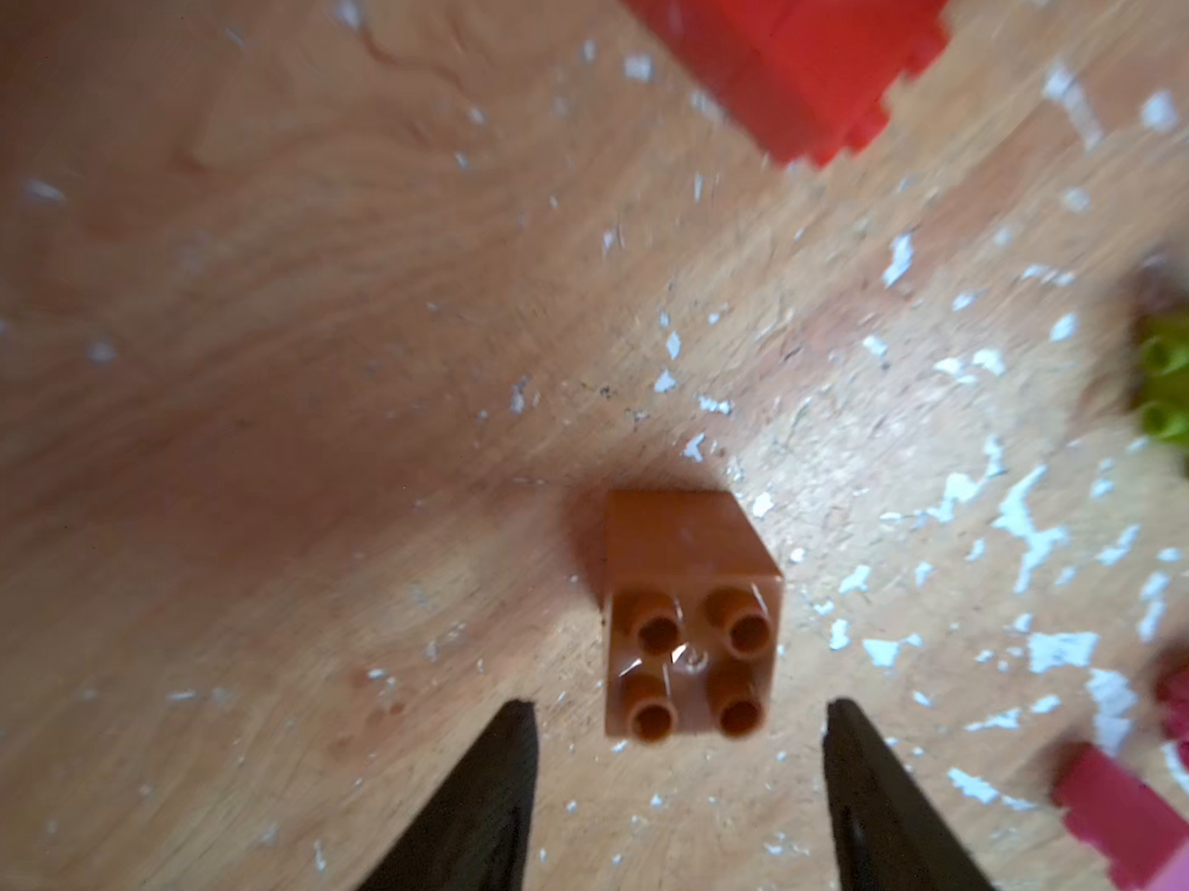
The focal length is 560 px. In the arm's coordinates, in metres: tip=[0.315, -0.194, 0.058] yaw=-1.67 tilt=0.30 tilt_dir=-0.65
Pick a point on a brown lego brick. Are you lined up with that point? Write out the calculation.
Brown lego brick: at (692, 607)
Where the gripper would land: (672, 709)
Offset right in the picture ≈ 0.003 m
Offset up in the picture ≈ 0.016 m
Picture right, in the arm's axes = (cos(yaw), sin(yaw)) = (cos(-1.67), sin(-1.67)) = (-0.099, -0.995)
Picture up, in the arm's axes = (-sin(yaw), cos(yaw)) = (0.995, -0.099)
Move = offset right × picture right + offset up × picture up = 0.003 × (-0.099, -0.995) + 0.016 × (0.995, -0.099) = (0.016, -0.005) m
Goal = tip + move = (0.315, -0.194) + (0.016, -0.005) = (0.331, -0.199) m
Length of the move = √(0.016² + (-0.005)²) = 0.017 m
Lined up (within 0.02 m)? 0.017 < 0.02, so yes
